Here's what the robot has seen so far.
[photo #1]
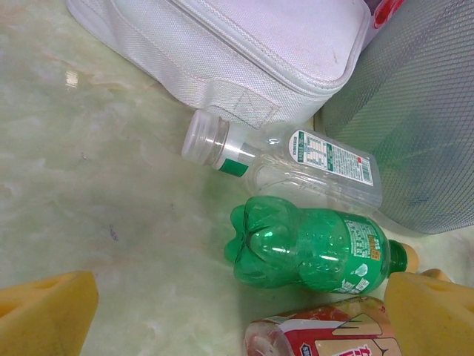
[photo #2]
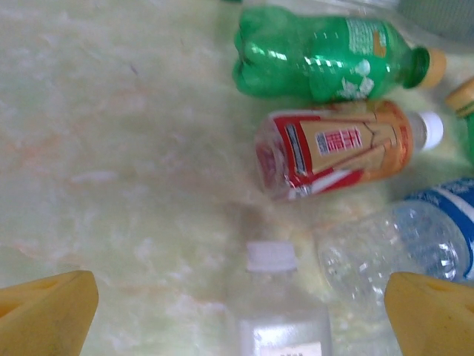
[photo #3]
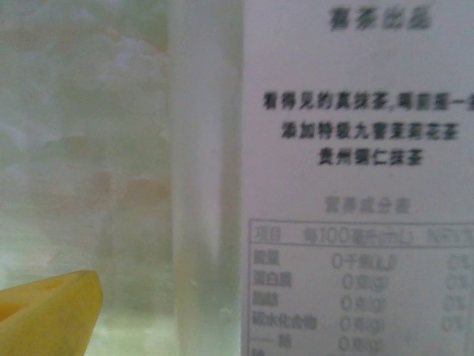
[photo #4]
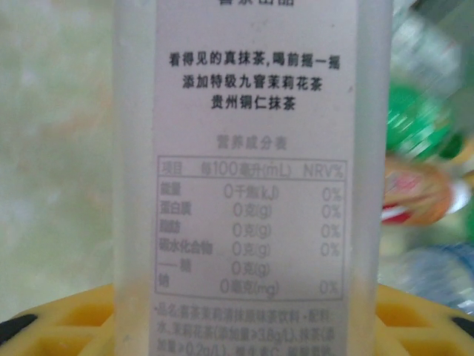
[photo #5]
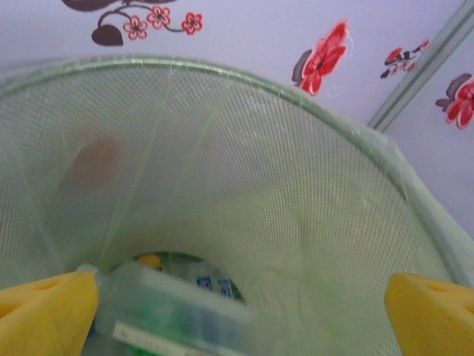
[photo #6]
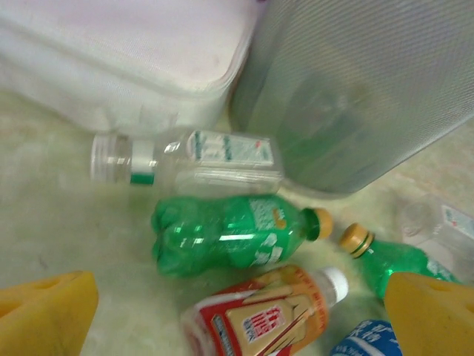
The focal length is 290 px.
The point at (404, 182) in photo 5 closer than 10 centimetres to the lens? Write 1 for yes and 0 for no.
0

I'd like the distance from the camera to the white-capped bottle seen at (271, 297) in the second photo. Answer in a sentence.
The white-capped bottle seen at (271, 297) in the second photo sits 18.4 centimetres from the camera.

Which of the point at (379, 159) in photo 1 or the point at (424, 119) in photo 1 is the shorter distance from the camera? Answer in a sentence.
Between the point at (424, 119) in photo 1 and the point at (379, 159) in photo 1, the nearer to the camera turns out to be the point at (424, 119) in photo 1.

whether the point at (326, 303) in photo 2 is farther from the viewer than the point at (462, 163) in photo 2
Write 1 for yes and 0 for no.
0

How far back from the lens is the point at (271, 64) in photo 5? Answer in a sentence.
In camera coordinates, the point at (271, 64) in photo 5 has a depth of 36.6 centimetres.

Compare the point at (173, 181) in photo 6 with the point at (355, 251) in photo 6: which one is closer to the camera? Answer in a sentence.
Between the point at (173, 181) in photo 6 and the point at (355, 251) in photo 6, the one more in the foreground is the point at (173, 181) in photo 6.

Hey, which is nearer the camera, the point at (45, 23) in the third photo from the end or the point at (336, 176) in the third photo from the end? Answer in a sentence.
In the depth comparison of the point at (45, 23) in the third photo from the end and the point at (336, 176) in the third photo from the end, the closer one is the point at (336, 176) in the third photo from the end.

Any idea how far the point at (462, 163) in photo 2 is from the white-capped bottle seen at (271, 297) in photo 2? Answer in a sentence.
Taking depth into account, the point at (462, 163) in photo 2 and the white-capped bottle seen at (271, 297) in photo 2 are 21.2 centimetres apart.

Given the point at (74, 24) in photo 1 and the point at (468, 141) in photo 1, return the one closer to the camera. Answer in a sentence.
Of the point at (74, 24) in photo 1 and the point at (468, 141) in photo 1, the camera is closer to the point at (468, 141) in photo 1.

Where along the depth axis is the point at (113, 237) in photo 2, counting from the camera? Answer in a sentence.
The distance between the camera and the point at (113, 237) in photo 2 comes out to 20.0 centimetres.

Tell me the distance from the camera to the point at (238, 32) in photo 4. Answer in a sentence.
The image puts the point at (238, 32) in photo 4 at a depth of 5.1 centimetres.

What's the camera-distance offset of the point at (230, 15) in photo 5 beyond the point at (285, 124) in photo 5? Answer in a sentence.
The camera's distance to the point at (230, 15) in photo 5 is greater than its distance to the point at (285, 124) in photo 5 by 6.5 centimetres.

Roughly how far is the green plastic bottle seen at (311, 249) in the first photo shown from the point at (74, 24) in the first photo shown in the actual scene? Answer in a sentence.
In the real scene, the green plastic bottle seen at (311, 249) in the first photo shown and the point at (74, 24) in the first photo shown are separated by 27.7 centimetres, point to point.

